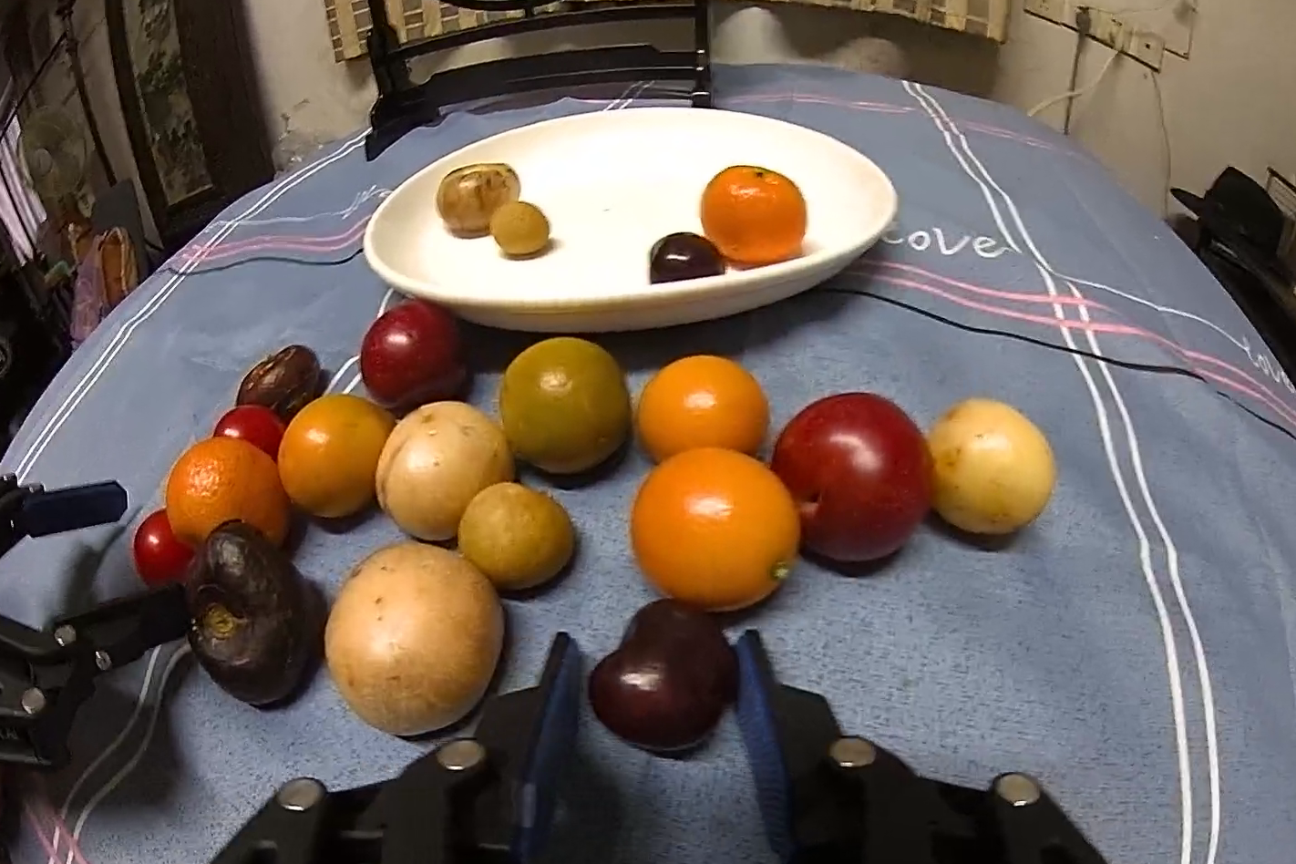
Estimate the orange fruit at (714, 522)'s real width, not how big it looks in the image. No need to be exact.
Answer:
4 cm.
The orange fruit at (714, 522) from the tan round fruit at (416, 625), distance? No need to be exact.
Answer:
7 cm.
What distance is there between the white plate at (618, 180) and the brown fruit at (283, 382)? No need to be exact.
Answer:
22 cm.
Who's farther from the camera here, the white plate or the brown fruit at (283, 382)?
Answer:
The white plate.
From the camera, how far is the tan round fruit at (416, 625)? No need to be exact.
Answer:
11 cm.
